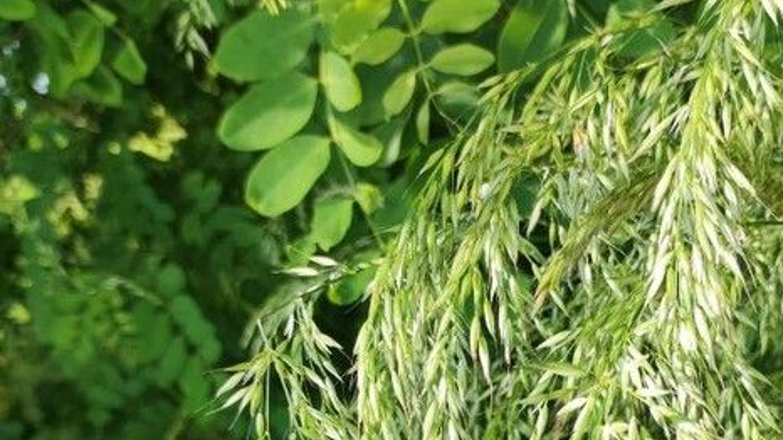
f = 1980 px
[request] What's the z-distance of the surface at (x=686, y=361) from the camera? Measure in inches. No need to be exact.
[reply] 20 in
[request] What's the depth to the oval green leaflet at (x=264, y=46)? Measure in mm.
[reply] 660 mm
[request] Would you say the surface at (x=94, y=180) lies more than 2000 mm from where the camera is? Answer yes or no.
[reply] no
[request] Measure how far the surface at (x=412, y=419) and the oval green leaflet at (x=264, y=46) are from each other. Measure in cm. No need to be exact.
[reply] 17 cm
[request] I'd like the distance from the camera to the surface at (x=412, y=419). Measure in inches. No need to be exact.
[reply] 22 in
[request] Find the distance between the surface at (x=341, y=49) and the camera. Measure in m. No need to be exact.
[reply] 0.65 m
